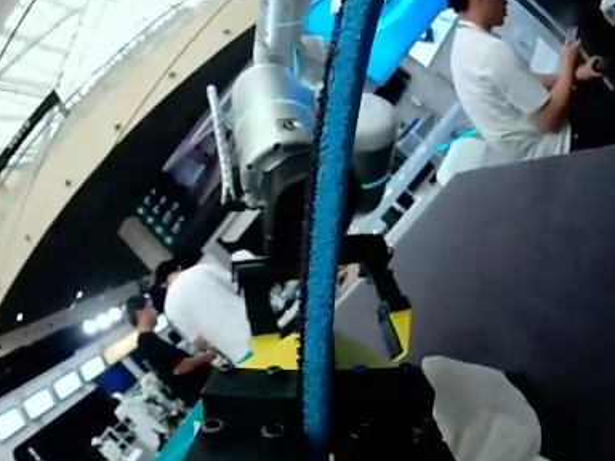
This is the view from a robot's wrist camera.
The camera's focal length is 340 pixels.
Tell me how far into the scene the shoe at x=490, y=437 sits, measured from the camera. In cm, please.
Its depth is about 13.0 centimeters.
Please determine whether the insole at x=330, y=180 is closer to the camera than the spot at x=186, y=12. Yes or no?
yes
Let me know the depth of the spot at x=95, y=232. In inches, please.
It's about 220.6 inches away.
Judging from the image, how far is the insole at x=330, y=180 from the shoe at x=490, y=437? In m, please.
That's roughly 0.160 meters.
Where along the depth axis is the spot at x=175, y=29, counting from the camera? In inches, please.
I'd say 182.3 inches.
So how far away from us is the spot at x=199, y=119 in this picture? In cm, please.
597.9 centimeters.
